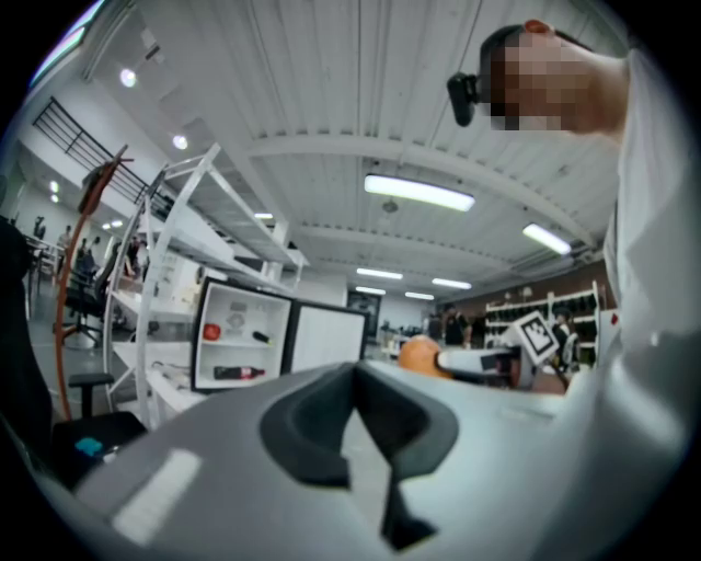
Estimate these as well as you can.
(1) What's the depth to the fridge? Reply in plain English.
Solution: Looks like 2.5 feet.
(2) Is the distance from the camera to pixel (x=387, y=296) smaller than the distance from the camera to pixel (x=436, y=180)?
Solution: no
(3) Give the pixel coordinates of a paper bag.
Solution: I can't see the paper bag here.
(4) For this image, determine the depth of pixel (x=455, y=179). Reply in plain English.
Solution: About 5.2 feet.
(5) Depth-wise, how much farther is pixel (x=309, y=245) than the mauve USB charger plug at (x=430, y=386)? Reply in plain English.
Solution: There isn't a mauve USB charger plug in this view.
